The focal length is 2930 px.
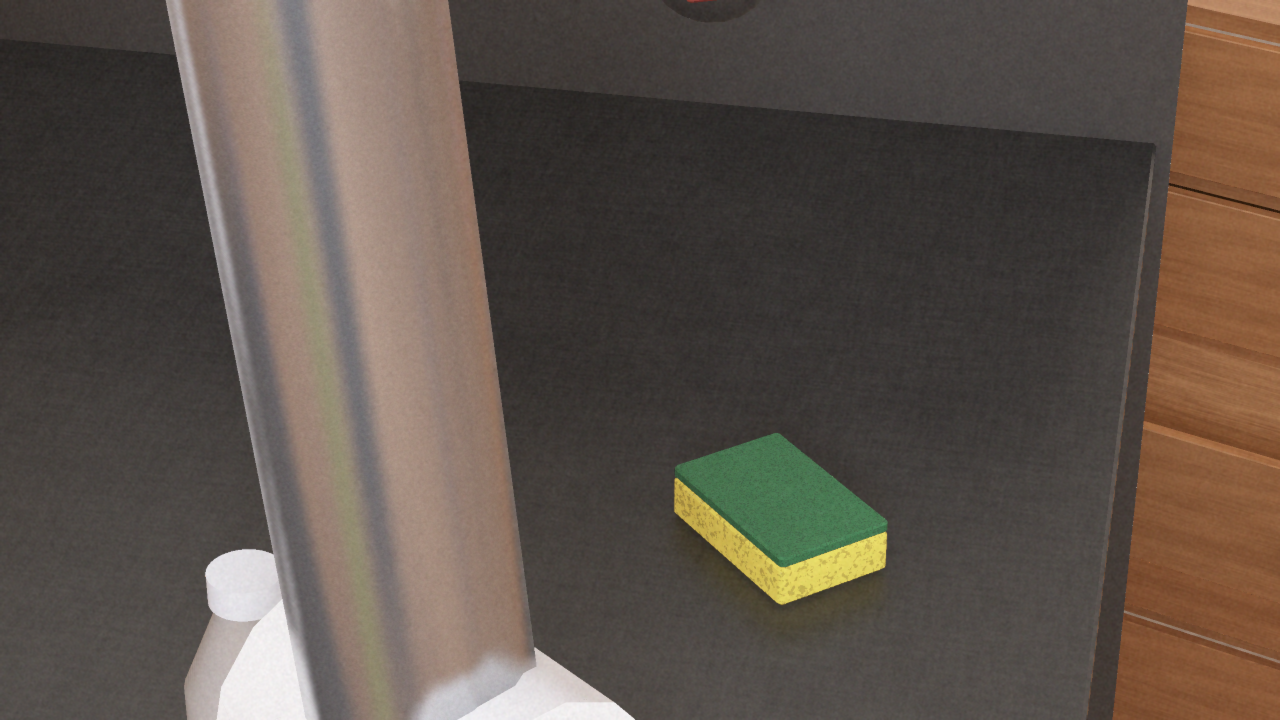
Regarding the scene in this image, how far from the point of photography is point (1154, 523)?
96.12 inches

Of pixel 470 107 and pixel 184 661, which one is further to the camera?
pixel 470 107

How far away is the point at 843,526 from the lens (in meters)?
1.417

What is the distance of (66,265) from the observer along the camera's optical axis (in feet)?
5.586

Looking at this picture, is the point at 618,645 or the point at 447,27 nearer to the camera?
the point at 447,27

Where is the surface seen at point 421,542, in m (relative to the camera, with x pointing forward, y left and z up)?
(0.886, 0.066, -0.055)

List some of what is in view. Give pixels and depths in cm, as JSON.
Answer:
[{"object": "sponge", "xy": [780, 518], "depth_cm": 142.3}]

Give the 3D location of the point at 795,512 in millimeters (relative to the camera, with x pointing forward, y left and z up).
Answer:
(1428, -76, -74)

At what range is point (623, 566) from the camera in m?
1.437

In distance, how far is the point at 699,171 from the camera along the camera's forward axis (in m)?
1.809

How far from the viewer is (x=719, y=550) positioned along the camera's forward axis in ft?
4.740

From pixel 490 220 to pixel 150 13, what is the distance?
1.109 feet

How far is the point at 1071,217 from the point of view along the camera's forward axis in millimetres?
1758

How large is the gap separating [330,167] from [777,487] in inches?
26.28

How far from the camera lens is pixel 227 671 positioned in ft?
3.704

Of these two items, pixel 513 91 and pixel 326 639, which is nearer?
pixel 326 639

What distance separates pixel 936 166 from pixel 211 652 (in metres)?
0.802

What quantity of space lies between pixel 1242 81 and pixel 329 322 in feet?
5.420
